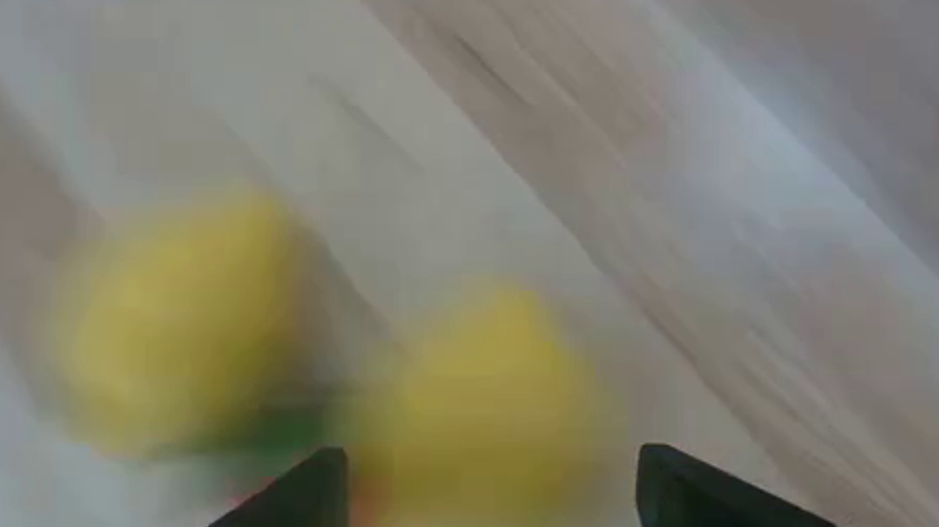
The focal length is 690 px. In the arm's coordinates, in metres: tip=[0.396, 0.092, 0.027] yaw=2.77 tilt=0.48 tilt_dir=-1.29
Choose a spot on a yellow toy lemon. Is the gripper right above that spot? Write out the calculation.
Yellow toy lemon: at (481, 416)
Where the gripper would land: (530, 447)
Offset right in the image ≈ -0.010 m
Offset up in the image ≈ 0.007 m
Image right, in the arm's axes = (cos(yaw), sin(yaw)) = (cos(2.77), sin(2.77)) = (-0.932, 0.363)
Image up, in the arm's axes = (-sin(yaw), cos(yaw)) = (-0.363, -0.932)
Move = offset right * image right + offset up * image up = -0.010 * (-0.932, 0.363) + 0.007 * (-0.363, -0.932) = (0.007, -0.010) m
Goal = tip + move = (0.396, 0.092) + (0.007, -0.010) = (0.403, 0.082) m
Length of the move = sqrt(0.007^2 + (-0.010)^2) = 0.012 m
Lined up (within 0.02 m)? 0.012 < 0.02, so yes
